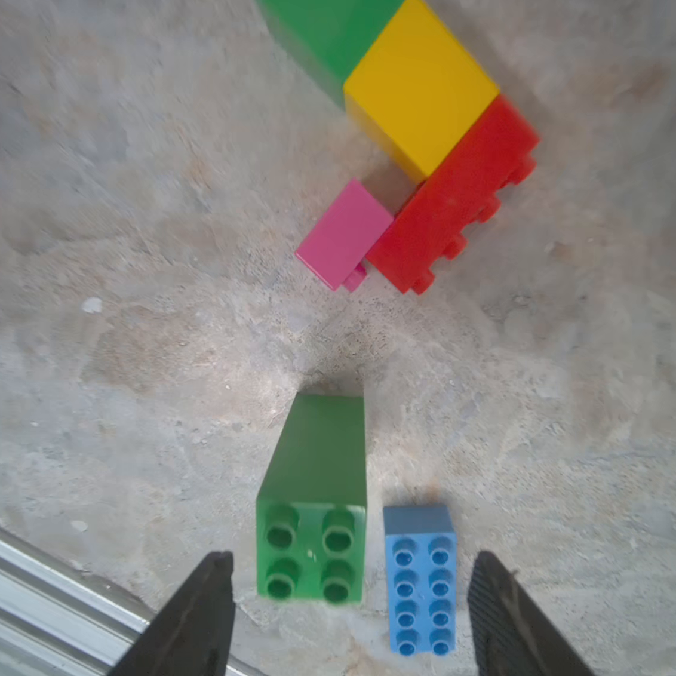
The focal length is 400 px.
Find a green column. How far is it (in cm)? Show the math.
Pixel: (316, 457)
Edges: (307, 600), (314, 394)
Apparent size = √((314 - 307)² + (600 - 394)²) = 206 px
Real size ≈ 7.7 cm
Depth = focal length × real size / apparent size = 400 × 7.7 / 206 = 15.0 cm
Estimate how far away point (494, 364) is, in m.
0.18
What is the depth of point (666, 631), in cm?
21.1
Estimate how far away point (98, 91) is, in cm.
16.2
